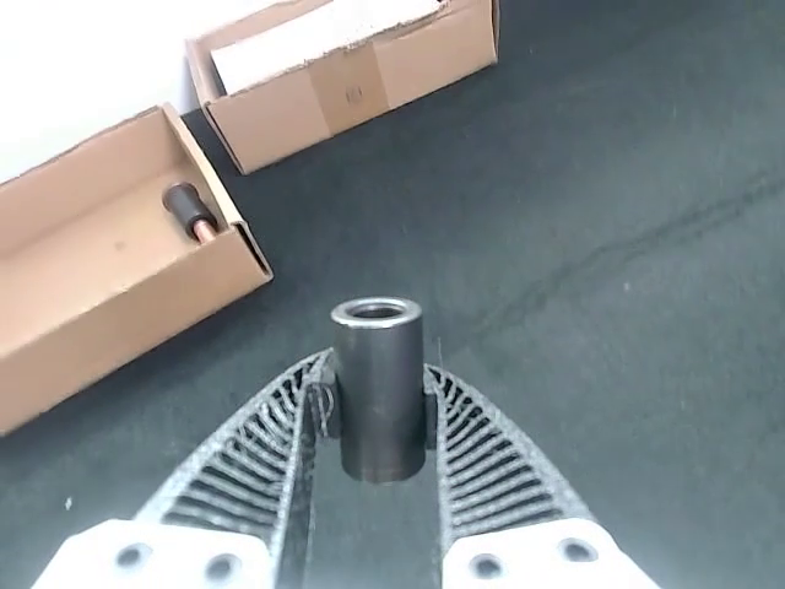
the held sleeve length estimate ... 41 mm
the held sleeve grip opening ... 19 mm
